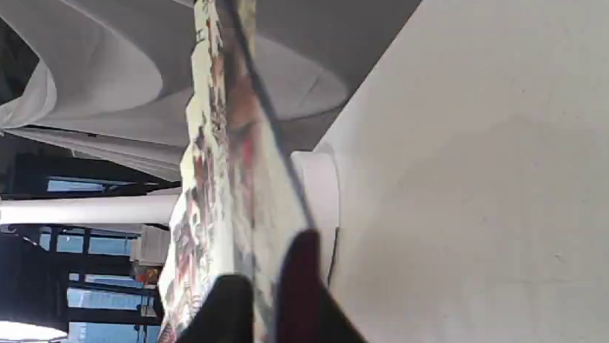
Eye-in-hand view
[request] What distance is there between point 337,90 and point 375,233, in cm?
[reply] about 196.3 centimeters
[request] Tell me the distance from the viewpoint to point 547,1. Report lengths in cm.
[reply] about 30.7 centimeters
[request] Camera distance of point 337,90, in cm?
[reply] about 243.5 centimeters
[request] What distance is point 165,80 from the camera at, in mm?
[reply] about 2300 millimeters
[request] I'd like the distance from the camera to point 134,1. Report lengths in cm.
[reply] about 197.6 centimeters
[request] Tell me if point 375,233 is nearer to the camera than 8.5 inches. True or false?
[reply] false
